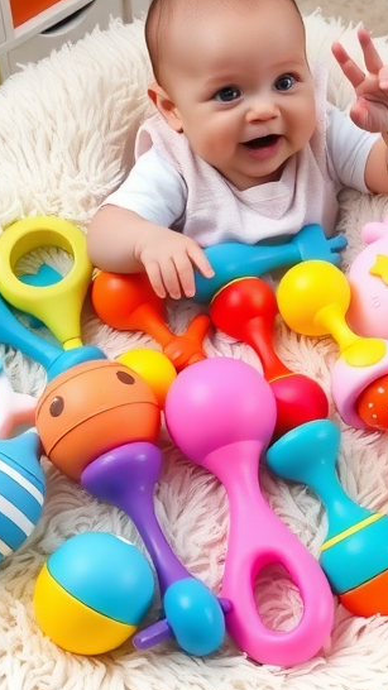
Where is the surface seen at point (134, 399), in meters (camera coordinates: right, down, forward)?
(-0.05, 0.05, 1.00)

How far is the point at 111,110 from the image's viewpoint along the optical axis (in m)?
1.26

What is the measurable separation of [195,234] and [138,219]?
0.29 feet

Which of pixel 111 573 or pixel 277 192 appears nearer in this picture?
pixel 111 573

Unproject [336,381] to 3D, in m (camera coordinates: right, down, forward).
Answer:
(0.13, 0.03, 1.05)

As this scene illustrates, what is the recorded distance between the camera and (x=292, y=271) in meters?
1.11

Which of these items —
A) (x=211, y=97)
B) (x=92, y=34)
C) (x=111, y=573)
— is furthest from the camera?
(x=92, y=34)

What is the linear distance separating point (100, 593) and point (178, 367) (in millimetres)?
273

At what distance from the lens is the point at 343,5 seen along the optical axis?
1765 millimetres

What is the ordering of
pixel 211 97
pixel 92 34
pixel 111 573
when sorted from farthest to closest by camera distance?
pixel 92 34
pixel 211 97
pixel 111 573

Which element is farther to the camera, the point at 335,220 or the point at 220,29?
the point at 335,220

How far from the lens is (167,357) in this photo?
1.11m

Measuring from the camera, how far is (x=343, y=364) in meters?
1.04

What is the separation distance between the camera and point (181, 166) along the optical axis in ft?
3.83

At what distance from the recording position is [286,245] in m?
1.16

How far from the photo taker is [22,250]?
1.19 m

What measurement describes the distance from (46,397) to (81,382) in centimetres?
4

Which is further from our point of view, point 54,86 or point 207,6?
point 54,86

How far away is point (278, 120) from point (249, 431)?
0.29 metres

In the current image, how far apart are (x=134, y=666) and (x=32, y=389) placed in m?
0.31

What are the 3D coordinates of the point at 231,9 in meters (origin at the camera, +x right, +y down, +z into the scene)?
(0.03, -0.30, 1.06)

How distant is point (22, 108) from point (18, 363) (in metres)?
0.29

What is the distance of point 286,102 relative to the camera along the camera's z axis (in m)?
1.08
